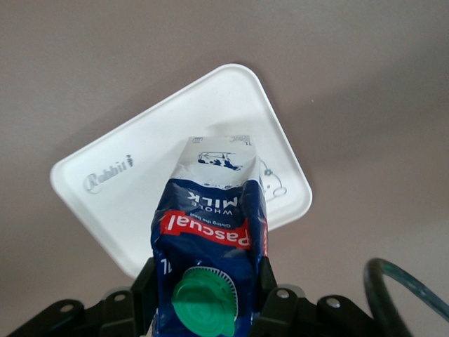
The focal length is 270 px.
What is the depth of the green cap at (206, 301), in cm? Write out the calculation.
Physical size ≈ 3.2 cm
Edges: (171, 301), (236, 301)
Size in pixels = 236 - 171 = 65 px
Depth = focal length * physical size / size in pixels = 270 * 3.2 / 65 = 13.3 cm
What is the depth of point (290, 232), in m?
0.392
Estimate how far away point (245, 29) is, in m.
0.294
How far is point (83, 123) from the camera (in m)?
0.342
